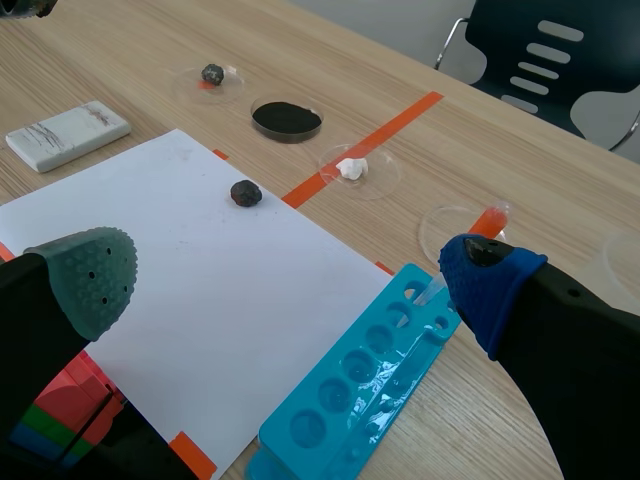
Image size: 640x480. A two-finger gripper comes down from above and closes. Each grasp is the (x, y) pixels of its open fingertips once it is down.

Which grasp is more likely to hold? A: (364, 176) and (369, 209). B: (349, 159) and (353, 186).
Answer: B

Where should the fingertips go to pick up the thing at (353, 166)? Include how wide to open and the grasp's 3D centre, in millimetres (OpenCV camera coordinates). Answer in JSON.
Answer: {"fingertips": [[337, 160], [366, 181]], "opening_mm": 44, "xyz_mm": [28, -73, 429]}

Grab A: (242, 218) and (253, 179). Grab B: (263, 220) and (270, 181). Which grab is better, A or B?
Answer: A

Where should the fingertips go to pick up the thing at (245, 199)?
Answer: [[246, 174], [247, 222]]

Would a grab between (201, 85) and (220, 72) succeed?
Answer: Yes

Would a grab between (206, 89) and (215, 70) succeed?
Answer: Yes

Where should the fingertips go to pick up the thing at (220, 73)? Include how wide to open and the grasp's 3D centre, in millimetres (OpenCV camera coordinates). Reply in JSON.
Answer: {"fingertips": [[195, 77], [230, 83]], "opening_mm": 47, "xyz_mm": [-149, -206, 509]}

